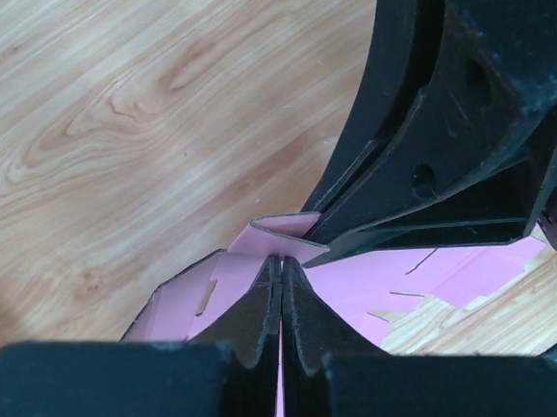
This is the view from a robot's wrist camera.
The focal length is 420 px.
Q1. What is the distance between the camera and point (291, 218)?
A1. 13.6cm.

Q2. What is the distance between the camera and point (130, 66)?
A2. 30.8cm.

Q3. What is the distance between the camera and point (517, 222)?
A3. 12.4cm.

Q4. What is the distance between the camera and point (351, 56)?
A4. 31.4cm.

